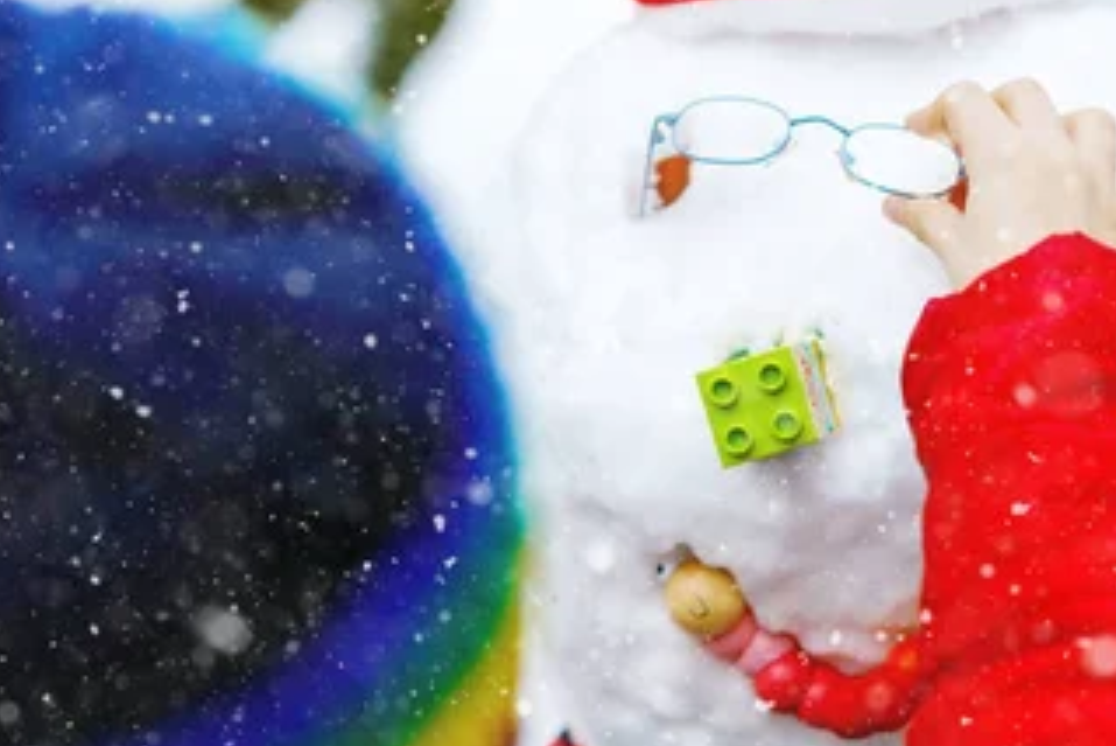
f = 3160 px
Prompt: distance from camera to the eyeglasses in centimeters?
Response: 104.3

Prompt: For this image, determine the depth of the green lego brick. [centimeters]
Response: 100.2

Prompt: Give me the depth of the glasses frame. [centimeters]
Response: 104.0

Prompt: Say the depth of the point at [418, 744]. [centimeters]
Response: 114.5

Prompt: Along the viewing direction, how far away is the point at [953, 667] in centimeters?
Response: 95.6

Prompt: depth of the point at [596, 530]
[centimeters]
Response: 105.2

